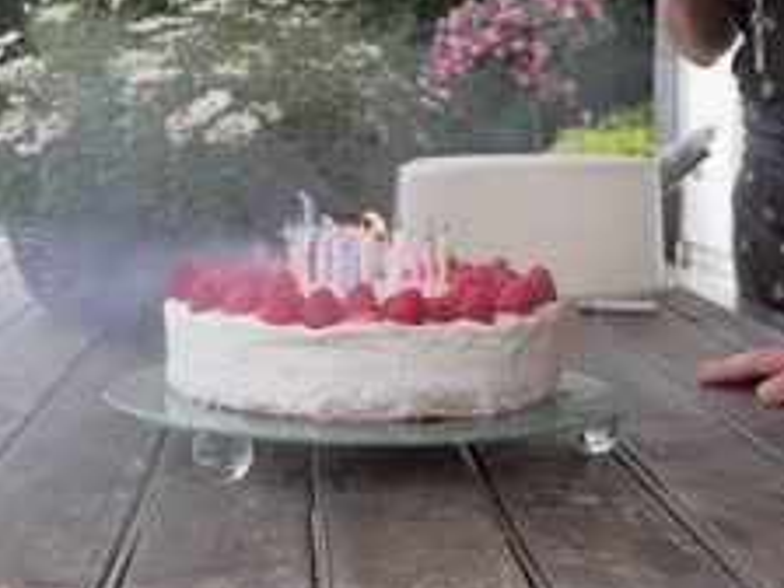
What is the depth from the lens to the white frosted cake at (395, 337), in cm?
121.6
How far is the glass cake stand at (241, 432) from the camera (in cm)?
116.8
